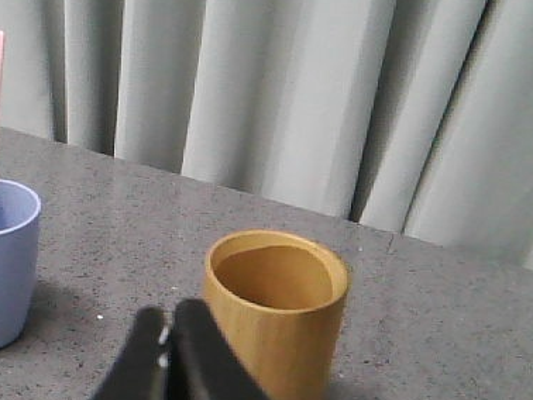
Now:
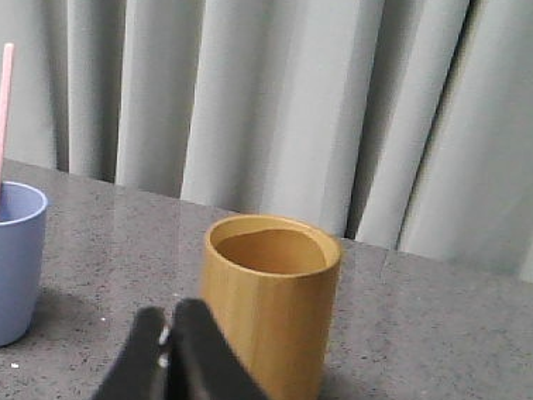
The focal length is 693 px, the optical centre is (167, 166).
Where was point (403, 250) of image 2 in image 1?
[410, 234]
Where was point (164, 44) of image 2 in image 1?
[166, 14]
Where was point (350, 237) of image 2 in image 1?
[355, 219]
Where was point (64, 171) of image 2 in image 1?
[61, 141]
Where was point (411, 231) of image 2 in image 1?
[418, 215]
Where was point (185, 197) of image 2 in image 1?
[186, 174]
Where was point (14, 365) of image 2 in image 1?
[8, 371]
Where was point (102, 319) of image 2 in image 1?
[99, 316]
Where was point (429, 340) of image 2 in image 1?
[433, 340]
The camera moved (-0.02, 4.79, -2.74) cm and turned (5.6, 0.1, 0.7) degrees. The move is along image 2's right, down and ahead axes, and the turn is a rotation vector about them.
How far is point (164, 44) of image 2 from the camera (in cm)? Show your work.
Match in image 1: (166, 14)
Lens distortion: small
With the camera's turn undone = (166, 14) rotated by (-5.6, -0.1, -0.7) degrees = (163, 84)
Shift in y = 84 - 44 = 40 px
Pixels from centre = 84 - 166 = -82 px
Depth = (focal length * move down - pixels from centre * move ahead) / shift = (693 * 4.79 - (-82) * (-2.74)) / 40 = (3319.47 - 224.68) / 40 = 3094.79 / 40 = 77.4 cm
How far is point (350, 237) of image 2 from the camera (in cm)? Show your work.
Match in image 1: (355, 219)
Lens distortion: small
With the camera's turn undone = (355, 219) rotated by (-5.6, -0.1, -0.7) degrees = (357, 285)
Shift in y = 285 - 237 = 48 px
Pixels from centre = 285 - 166 = 119 px
Depth = (focal length * move down - pixels from centre * move ahead) / shift = (693 * 4.79 - 119 * (-2.74)) / 48 = (3319.47 - (-326.06)) / 48 = 3645.53 / 48 = 75.9 cm
